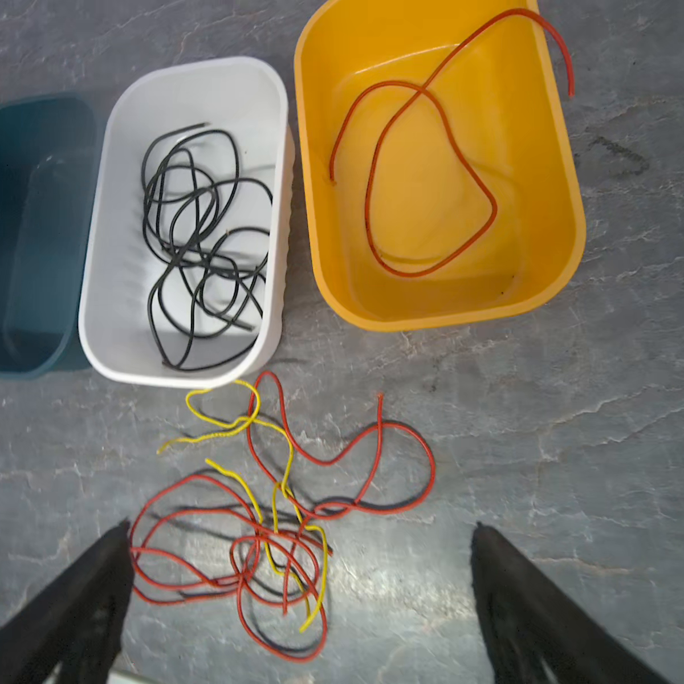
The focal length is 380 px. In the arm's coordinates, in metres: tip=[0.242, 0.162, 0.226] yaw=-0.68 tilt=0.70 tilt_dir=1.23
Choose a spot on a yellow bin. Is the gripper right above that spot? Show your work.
Yellow bin: pixel (369, 41)
Where the gripper would land: (372, 450)
Error right in the image ≈ 0.012 m
Error up in the image ≈ 0.308 m
Image right, in the arm's axes = (cos(yaw), sin(yaw)) = (cos(-0.68), sin(-0.68)) = (0.778, -0.629)
Image up, in the arm's axes = (-sin(yaw), cos(yaw)) = (0.629, 0.778)
Move = error right × image right + error up × image up = 0.012 × (0.778, -0.629) + 0.308 × (0.629, 0.778) = (0.203, 0.232) m
Goal = tip + move = (0.242, 0.162) + (0.203, 0.232) = (0.445, 0.394) m
Length of the move = √(0.203² + 0.232²) = 0.308 m
Lined up (within 0.02 m)? 0.308 ≥ 0.02, so no
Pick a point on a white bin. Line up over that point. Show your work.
White bin: pixel (228, 93)
Where the gripper would land: (372, 450)
Error right in the image ≈ -0.108 m
Error up in the image ≈ 0.282 m
Image right, in the arm's axes = (cos(yaw), sin(yaw)) = (cos(-0.68), sin(-0.68)) = (0.778, -0.629)
Image up, in the arm's axes = (-sin(yaw), cos(yaw)) = (0.629, 0.778)
Move = error right × image right + error up × image up = -0.108 × (0.778, -0.629) + 0.282 × (0.629, 0.778) = (0.093, 0.287) m
Goal = tip + move = (0.242, 0.162) + (0.093, 0.287) = (0.335, 0.449) m
Length of the move = √(0.093² + 0.287²) = 0.302 m
Lined up before moving (within 0.02 m)? 0.302 ≥ 0.02, so no
